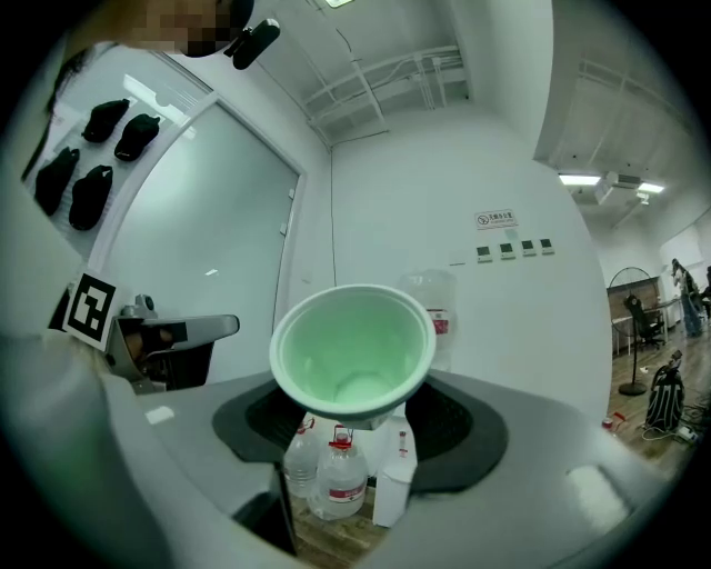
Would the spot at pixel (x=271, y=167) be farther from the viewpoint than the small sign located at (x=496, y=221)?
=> yes
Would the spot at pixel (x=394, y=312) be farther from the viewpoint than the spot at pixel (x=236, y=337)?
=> no
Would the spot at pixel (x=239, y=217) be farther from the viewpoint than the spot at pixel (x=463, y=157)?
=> no
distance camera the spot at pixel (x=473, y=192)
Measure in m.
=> approx. 0.913m
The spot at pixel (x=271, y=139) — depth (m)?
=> approx. 0.984m
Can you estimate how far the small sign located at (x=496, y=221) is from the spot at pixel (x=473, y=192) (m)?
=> approx. 0.260m
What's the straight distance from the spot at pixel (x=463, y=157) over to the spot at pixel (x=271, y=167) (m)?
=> approx. 1.496m
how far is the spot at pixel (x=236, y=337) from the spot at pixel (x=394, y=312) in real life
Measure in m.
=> approx. 0.980m
